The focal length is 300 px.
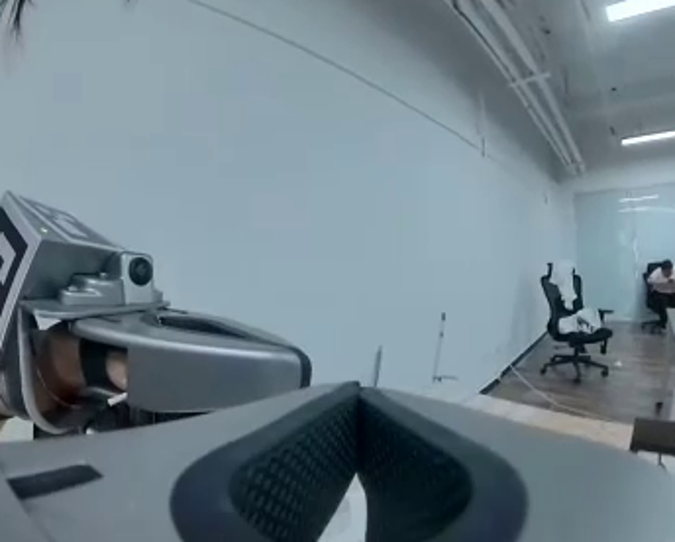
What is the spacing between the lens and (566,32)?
1855 millimetres

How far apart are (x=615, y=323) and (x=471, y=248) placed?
3697mm

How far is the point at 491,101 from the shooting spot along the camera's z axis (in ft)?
7.433

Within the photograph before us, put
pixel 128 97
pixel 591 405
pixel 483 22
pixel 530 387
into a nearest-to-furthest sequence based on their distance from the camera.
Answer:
pixel 128 97 < pixel 483 22 < pixel 591 405 < pixel 530 387

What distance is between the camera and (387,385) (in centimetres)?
150.1

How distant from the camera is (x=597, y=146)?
3511mm

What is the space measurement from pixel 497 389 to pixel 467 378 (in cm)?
50.5

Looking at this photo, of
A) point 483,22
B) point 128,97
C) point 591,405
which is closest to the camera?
point 128,97

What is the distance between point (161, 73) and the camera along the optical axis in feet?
2.421

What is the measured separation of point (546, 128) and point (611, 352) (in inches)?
103.79

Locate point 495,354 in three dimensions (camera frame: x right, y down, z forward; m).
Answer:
(1.333, 0.752, 2.346)

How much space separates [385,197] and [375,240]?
228 millimetres

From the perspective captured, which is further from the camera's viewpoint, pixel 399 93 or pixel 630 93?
pixel 630 93

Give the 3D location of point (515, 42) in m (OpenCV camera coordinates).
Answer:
(1.175, -1.498, 1.412)

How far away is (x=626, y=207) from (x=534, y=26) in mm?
3296

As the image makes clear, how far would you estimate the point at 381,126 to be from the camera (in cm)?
137.7

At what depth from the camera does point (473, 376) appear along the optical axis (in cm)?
210.4

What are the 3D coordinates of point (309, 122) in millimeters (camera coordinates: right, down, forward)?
(-125, -598, 1113)

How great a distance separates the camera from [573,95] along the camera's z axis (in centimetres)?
286.8

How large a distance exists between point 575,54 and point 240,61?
140.51 inches

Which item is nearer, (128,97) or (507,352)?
(128,97)

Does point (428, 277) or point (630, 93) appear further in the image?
point (630, 93)

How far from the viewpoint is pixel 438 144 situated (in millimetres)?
1696
